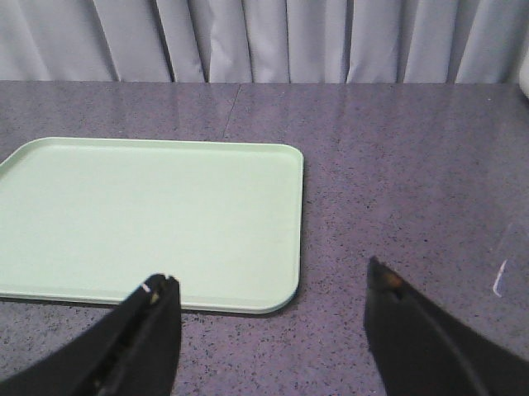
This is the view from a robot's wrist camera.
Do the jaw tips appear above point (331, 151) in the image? No
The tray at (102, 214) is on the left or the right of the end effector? Left
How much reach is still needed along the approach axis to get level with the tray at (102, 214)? 30.3 centimeters
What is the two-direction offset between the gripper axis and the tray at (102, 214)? Left: 17.7 centimeters, down: 10.9 centimeters
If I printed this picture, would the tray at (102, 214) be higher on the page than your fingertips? Yes
